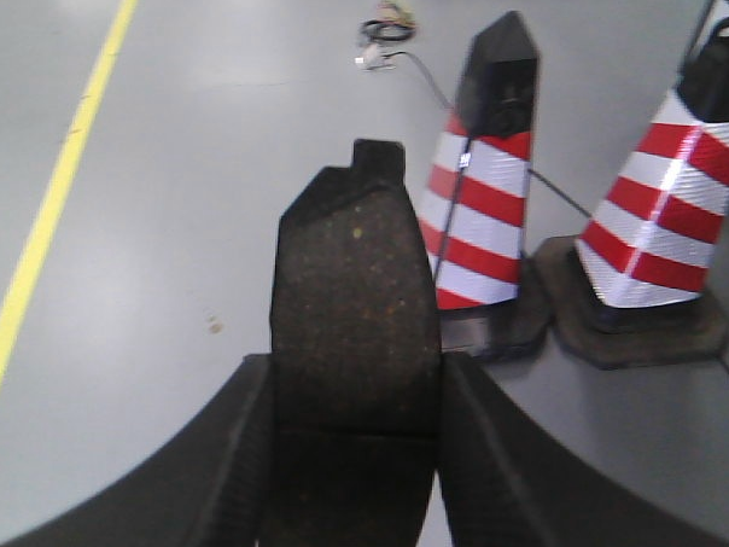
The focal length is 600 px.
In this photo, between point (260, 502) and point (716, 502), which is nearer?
point (260, 502)

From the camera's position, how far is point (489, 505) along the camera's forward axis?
8.6 centimetres

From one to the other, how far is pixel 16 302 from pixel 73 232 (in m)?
0.237

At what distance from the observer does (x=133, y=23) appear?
7.533ft

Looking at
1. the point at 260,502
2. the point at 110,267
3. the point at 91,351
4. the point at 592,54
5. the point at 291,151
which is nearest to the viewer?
the point at 260,502

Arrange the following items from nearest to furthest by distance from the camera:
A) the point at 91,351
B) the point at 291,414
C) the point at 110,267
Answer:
the point at 291,414 < the point at 91,351 < the point at 110,267

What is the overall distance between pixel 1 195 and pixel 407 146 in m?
1.143

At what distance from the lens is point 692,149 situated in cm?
101.2

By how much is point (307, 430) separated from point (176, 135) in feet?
5.961

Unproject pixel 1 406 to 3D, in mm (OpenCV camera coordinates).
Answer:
(-726, 266, 1207)

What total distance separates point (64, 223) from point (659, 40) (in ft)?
6.908

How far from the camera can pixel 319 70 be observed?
2.067 m

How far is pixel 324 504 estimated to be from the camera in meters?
0.160

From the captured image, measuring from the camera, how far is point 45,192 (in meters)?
1.634

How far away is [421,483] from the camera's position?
15.5 cm

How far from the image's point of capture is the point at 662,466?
44.28 inches

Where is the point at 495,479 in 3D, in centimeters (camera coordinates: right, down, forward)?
(1.8, 2.8, 8.2)

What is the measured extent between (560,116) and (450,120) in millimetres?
980

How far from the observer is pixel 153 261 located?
146.5cm

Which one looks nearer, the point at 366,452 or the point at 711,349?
the point at 366,452

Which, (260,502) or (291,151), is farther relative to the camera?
(291,151)

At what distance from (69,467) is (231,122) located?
112.1 cm

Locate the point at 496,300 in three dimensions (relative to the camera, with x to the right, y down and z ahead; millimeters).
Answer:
(271, 54, 1235)
